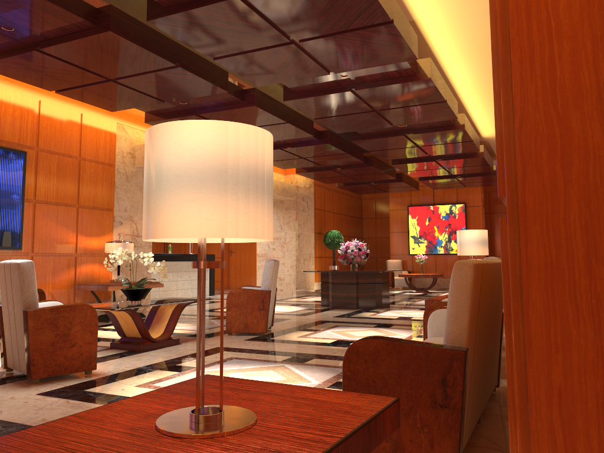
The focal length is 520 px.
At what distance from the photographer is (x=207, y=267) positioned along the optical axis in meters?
1.32

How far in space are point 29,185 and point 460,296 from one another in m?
7.34

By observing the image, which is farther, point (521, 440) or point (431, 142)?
point (431, 142)

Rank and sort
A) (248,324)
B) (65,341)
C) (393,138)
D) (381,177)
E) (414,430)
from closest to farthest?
(414,430) → (65,341) → (248,324) → (393,138) → (381,177)

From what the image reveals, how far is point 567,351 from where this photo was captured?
1123mm

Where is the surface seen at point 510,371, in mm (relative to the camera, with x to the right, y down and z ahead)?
(494, 392, 1238)

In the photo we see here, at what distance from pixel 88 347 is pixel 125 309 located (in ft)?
3.25

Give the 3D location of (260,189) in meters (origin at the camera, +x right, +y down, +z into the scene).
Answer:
(-0.10, -0.04, 1.29)

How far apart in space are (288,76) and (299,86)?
2.18ft

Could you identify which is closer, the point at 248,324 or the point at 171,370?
the point at 171,370

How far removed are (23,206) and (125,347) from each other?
11.0 ft

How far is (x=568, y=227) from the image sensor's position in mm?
1143

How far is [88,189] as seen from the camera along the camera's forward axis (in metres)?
8.83

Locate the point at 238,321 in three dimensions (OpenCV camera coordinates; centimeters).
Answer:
(-80, 147, 663)

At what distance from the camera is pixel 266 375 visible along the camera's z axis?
4.32m

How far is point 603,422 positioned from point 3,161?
8.06 meters

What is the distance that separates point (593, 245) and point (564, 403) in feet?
1.13

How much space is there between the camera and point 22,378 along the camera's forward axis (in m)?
4.27

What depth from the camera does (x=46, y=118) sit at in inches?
321

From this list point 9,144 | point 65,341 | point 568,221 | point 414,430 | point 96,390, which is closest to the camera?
point 568,221

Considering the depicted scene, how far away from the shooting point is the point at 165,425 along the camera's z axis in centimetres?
126

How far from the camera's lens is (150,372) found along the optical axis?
447cm

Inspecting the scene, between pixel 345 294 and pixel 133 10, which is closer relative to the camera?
pixel 133 10
